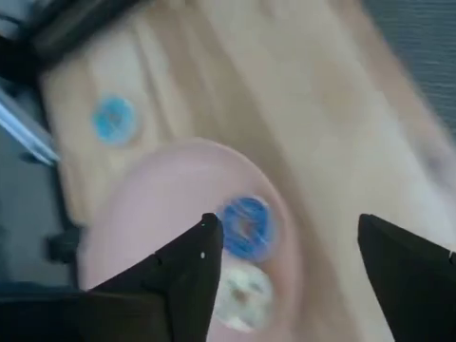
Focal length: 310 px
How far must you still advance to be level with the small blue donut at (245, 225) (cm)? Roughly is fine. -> About 10 cm.
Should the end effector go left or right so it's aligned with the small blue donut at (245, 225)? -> Left.
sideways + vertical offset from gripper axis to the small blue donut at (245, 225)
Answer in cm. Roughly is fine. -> Left: 2 cm, down: 6 cm.
